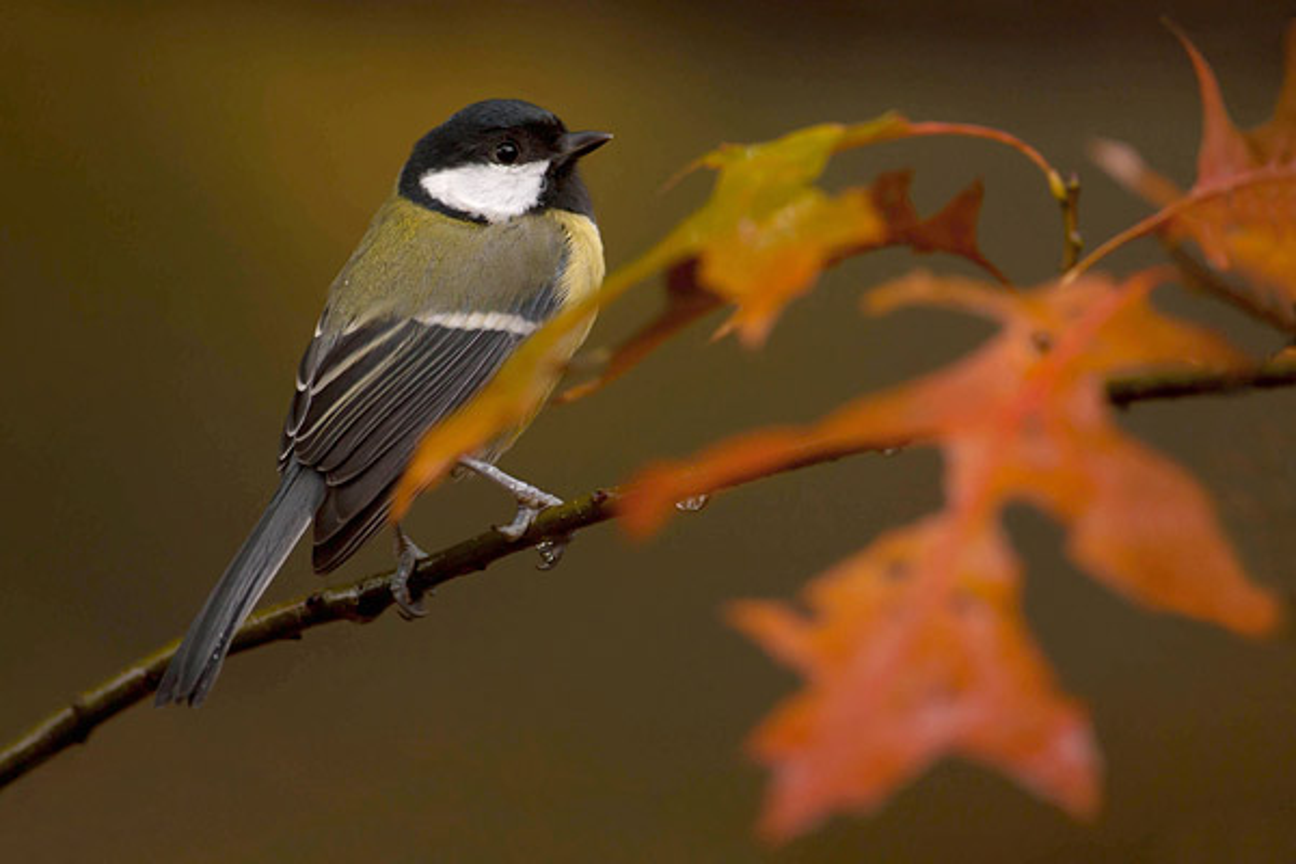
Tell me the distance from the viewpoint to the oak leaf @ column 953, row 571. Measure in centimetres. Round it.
33 cm, roughly.
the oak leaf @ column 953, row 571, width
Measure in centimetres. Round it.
11 cm wide.
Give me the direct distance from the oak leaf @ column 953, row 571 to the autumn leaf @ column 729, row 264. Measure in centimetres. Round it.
It comes to 7 cm.
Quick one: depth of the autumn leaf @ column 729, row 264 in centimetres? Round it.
The depth is 37 cm.
